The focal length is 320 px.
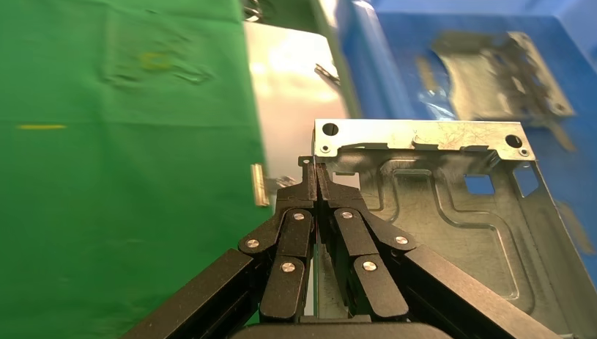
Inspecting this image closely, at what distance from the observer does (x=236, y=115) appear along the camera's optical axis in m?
0.58

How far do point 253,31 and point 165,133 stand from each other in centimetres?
32.7

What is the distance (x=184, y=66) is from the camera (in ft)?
1.91

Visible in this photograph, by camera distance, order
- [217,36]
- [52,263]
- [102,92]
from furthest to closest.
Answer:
[217,36]
[102,92]
[52,263]

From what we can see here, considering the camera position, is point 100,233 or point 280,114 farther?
point 280,114

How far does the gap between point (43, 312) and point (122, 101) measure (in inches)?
12.21

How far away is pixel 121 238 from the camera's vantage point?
1.386ft

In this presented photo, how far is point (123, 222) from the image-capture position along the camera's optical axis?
17.03 inches

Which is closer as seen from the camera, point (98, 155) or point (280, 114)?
point (98, 155)

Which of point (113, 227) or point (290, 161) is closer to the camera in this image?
point (113, 227)

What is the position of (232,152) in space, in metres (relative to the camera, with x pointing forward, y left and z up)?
(0.544, 0.112, 0.028)

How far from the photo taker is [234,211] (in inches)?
19.68

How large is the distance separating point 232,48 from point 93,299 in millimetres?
493

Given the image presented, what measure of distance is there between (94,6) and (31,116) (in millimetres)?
247

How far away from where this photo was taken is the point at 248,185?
0.53 metres

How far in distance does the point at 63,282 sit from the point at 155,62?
1.230 feet

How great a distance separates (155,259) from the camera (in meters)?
0.43

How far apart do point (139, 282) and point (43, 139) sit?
240 mm

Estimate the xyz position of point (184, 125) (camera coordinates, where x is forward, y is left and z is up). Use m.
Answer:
(0.532, 0.189, 0.074)

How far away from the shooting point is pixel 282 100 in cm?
64.0

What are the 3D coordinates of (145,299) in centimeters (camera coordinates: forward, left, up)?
(40.3, 19.5, -16.6)

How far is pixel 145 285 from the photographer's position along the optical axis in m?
0.41

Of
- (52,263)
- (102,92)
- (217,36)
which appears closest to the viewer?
(52,263)
